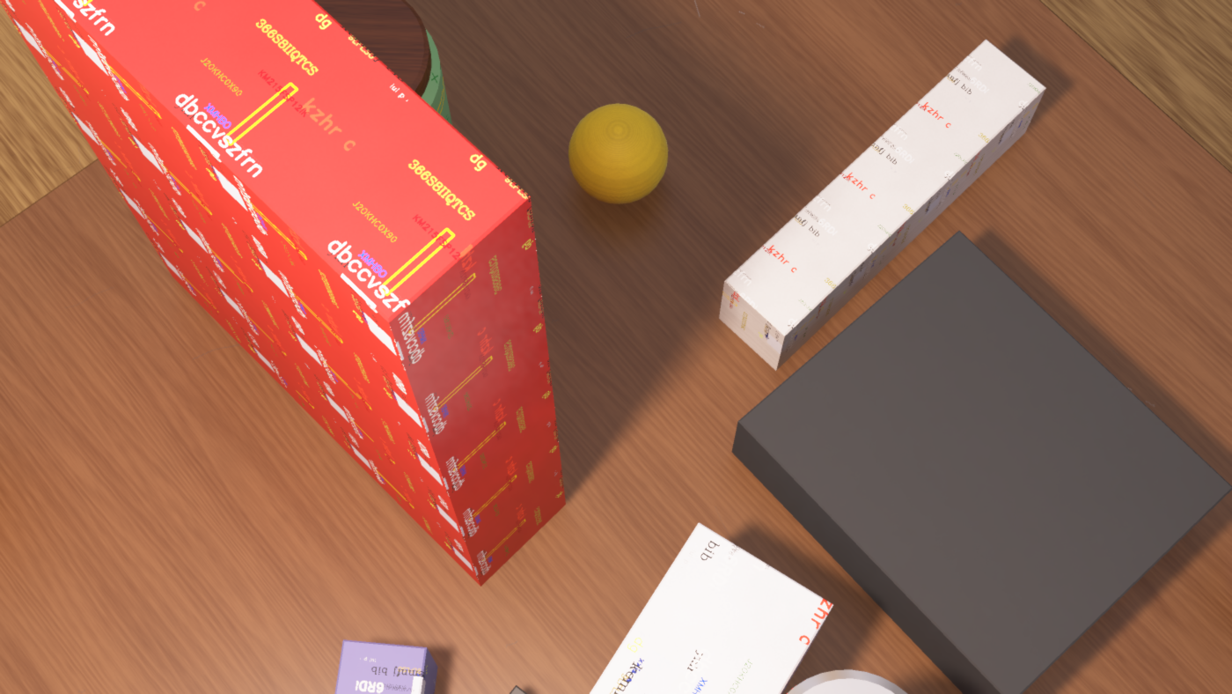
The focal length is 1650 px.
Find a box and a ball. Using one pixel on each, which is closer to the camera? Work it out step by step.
Box: pixel (331, 242), depth: about 46.3 cm
Ball: pixel (618, 153), depth: about 78.1 cm
Compare the depths: 46.3 < 78.1
Closer to the camera: box
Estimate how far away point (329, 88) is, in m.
0.481
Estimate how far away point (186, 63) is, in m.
0.484
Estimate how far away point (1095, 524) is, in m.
0.714
